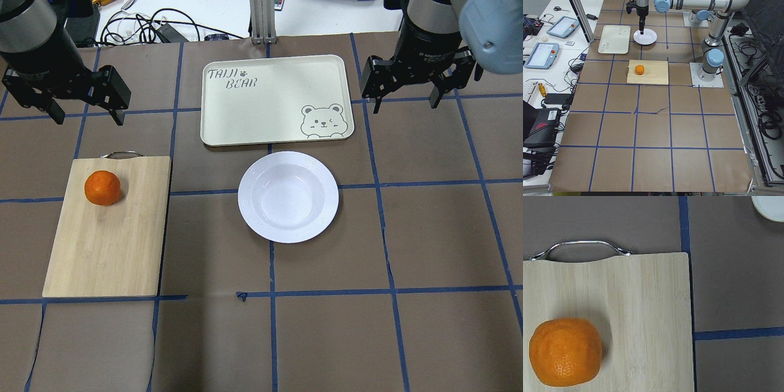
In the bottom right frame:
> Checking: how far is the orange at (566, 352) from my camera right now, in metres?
0.393 metres.
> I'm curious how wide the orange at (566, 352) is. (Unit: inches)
2.8 inches.
